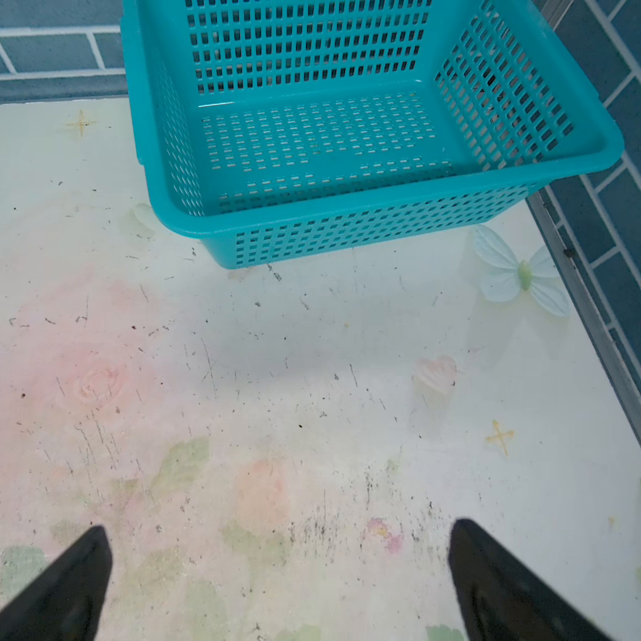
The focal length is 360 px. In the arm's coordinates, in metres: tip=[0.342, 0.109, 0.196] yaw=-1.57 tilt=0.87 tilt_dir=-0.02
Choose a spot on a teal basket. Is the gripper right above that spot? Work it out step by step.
Teal basket: at (333, 125)
Going straight down, the gripper lands at: (265, 510)
Offset right in the image ≈ 0.074 m
Offset up in the image ≈ 0.364 m
Image right, in the arm's axes = (cos(yaw), sin(yaw)) = (cos(-1.57), sin(-1.57)) = (0.001, -1.000)
Image up, in the arm's axes = (-sin(yaw), cos(yaw)) = (1.000, 0.001)
Move = offset right × image right + offset up × image up = 0.074 × (0.001, -1.000) + 0.364 × (1.000, 0.001) = (0.364, -0.074) m
New position = tip + move = (0.342, 0.109) + (0.364, -0.074) = (0.706, 0.035) m
Distance to move = √(0.364² + (-0.074)²) = 0.371 m
Lined up (within 0.02 m)? 0.371 ≥ 0.02, so no
